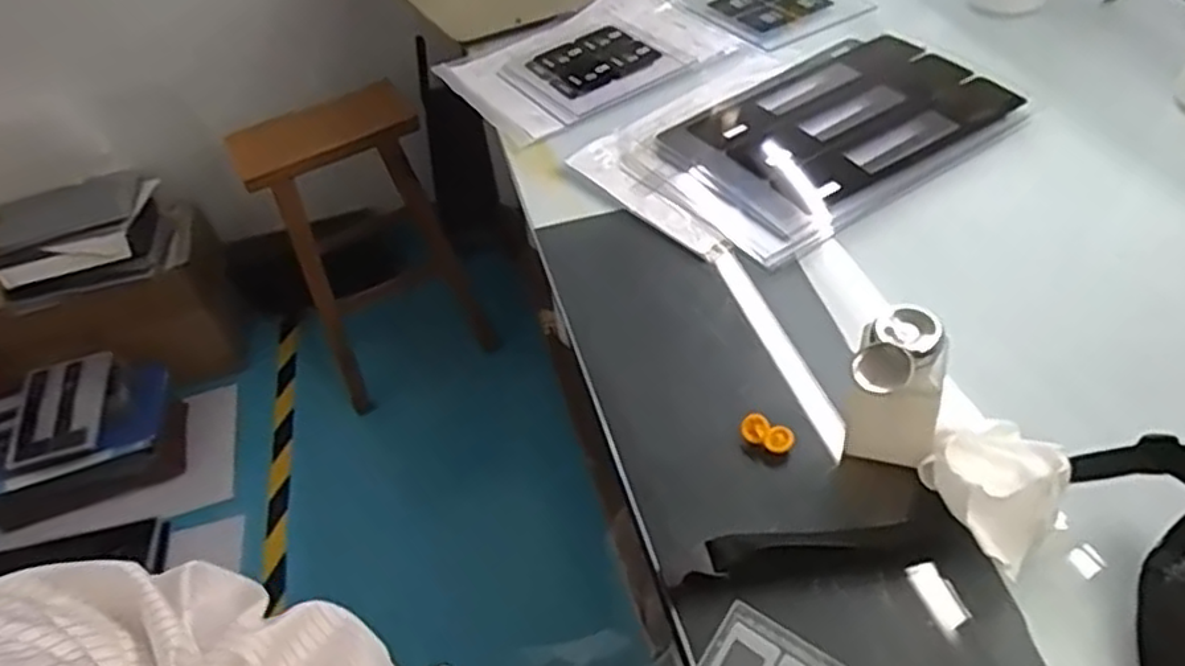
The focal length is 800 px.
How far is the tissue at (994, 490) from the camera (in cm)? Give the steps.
Endpoints: (936, 438), (1038, 545)
Physical span ~ 8.7 cm
Apparent span = sqrt((1038 - 936)**2 + (545 - 438)**2) = 148 px
Distance from the camera = focal length * physical span / apparent span = 800 * 8.7 / 148 = 47.0 cm
